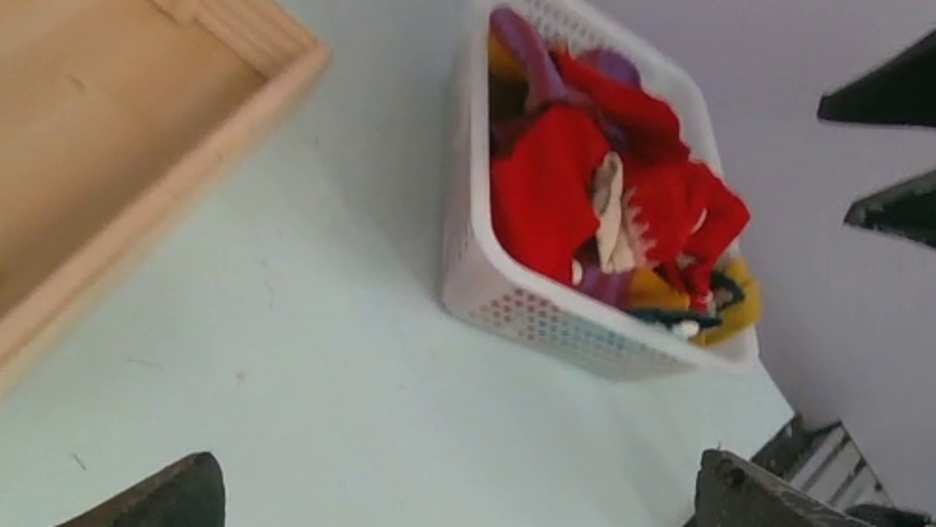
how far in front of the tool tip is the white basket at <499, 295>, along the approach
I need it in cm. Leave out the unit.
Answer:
30.3
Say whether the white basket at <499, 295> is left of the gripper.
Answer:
no
